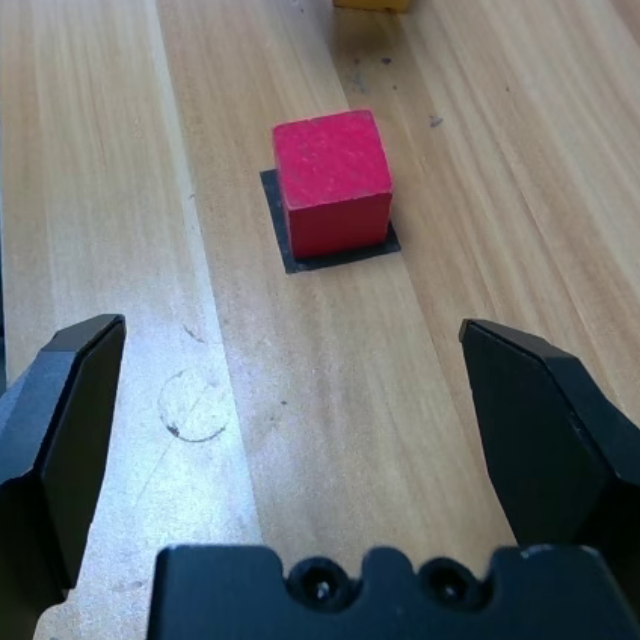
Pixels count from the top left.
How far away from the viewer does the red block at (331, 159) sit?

Approx. 22.2 centimeters.

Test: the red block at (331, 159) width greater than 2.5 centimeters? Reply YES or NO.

YES.

